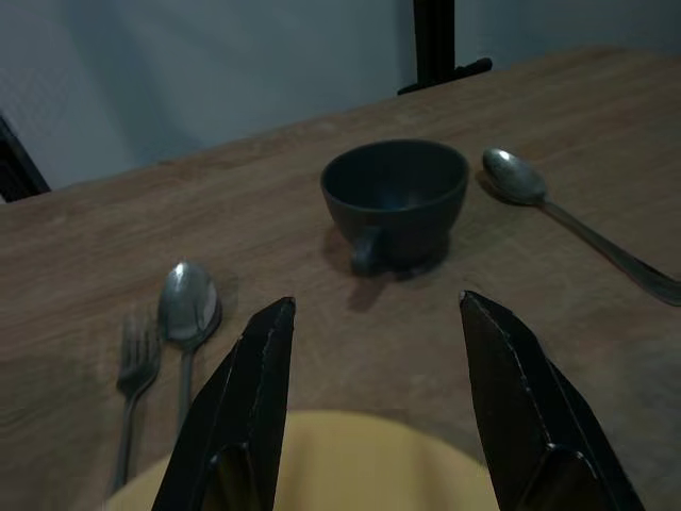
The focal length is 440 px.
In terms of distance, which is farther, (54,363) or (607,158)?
(607,158)

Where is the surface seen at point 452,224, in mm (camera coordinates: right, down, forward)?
(70, -19, 269)

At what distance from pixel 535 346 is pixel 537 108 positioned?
1.539 ft

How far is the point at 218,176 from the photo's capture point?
17.77 inches

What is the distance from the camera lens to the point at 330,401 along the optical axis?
219 mm

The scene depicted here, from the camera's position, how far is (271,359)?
0.276 feet

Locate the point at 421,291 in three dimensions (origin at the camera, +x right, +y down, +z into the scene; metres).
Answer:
(0.051, 0.024, 0.273)

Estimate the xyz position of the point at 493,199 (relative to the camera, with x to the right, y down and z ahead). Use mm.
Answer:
(122, -44, 343)

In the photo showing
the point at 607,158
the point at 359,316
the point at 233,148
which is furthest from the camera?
the point at 233,148

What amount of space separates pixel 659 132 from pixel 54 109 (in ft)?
3.274

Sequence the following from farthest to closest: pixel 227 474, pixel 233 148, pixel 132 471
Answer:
pixel 233 148, pixel 132 471, pixel 227 474

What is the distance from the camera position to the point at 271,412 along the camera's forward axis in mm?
81

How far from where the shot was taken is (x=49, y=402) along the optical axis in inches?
9.51

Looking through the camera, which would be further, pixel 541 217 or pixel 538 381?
pixel 541 217

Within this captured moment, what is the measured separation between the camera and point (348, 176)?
11.92 inches

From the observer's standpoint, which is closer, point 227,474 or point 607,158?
point 227,474

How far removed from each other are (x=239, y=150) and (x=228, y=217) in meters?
0.146

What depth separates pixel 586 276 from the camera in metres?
0.262

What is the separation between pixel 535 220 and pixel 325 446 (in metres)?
0.227

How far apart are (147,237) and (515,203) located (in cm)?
31.2

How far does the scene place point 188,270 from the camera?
28.0 cm

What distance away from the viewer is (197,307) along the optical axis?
0.266 metres

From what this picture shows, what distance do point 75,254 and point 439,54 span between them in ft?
2.748
